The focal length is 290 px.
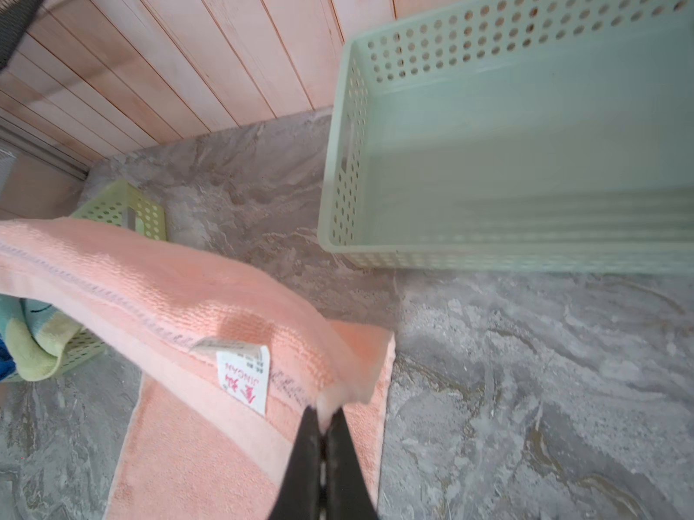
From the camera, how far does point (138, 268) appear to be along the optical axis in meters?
0.15

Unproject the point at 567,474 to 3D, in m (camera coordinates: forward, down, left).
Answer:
(0.242, 0.154, -0.168)

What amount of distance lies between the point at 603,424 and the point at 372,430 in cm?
18.2

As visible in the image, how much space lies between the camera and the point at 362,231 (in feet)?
1.17

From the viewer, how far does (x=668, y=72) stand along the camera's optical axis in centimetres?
30.0

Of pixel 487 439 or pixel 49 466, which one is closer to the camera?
pixel 487 439

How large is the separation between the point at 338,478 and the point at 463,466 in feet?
0.83

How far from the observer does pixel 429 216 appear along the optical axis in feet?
1.09

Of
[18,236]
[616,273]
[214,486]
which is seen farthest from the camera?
[214,486]

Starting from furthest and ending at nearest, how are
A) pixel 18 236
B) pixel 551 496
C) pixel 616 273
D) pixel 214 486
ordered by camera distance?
1. pixel 214 486
2. pixel 616 273
3. pixel 551 496
4. pixel 18 236

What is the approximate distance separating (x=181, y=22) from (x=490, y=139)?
1.302 ft

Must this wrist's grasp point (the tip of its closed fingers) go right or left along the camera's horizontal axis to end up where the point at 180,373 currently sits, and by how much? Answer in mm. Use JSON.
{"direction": "left", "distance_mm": 73}

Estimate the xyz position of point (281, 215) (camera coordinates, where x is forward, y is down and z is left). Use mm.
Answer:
(403, -60, 94)

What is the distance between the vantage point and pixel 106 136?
1.805 ft

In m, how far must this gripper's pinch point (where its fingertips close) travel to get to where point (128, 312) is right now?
0.12

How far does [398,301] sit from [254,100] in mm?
366

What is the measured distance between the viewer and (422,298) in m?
0.31

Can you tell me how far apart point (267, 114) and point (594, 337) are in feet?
1.60

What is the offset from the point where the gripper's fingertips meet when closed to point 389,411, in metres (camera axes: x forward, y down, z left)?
(0.196, 0.089, -0.050)

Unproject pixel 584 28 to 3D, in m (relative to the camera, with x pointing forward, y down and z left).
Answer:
(0.319, -0.224, -0.244)

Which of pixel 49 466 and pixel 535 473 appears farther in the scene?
pixel 49 466

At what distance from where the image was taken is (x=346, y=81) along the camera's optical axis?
0.33 m

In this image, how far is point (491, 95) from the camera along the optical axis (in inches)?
13.82

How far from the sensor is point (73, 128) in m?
0.54

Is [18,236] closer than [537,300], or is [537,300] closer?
[18,236]

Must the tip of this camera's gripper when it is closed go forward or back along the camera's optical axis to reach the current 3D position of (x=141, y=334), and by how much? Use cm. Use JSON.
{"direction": "forward", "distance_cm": 5.1}
